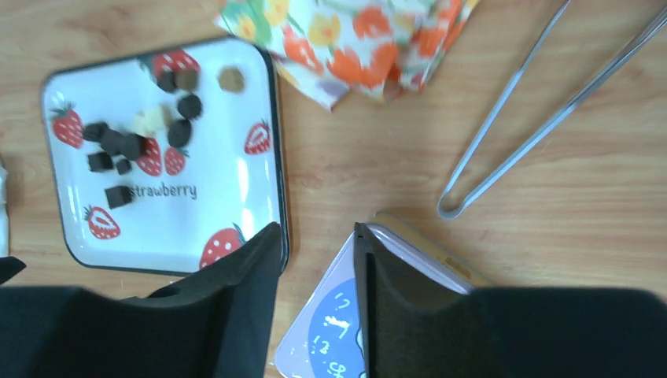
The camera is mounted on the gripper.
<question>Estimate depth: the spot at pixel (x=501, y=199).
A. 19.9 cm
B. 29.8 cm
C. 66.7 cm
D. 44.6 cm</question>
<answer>B.</answer>
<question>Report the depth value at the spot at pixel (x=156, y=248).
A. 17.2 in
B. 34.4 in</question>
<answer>A.</answer>
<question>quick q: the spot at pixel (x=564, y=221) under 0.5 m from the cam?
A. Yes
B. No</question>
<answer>A.</answer>
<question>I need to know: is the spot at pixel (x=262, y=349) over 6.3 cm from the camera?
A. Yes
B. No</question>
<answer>A.</answer>
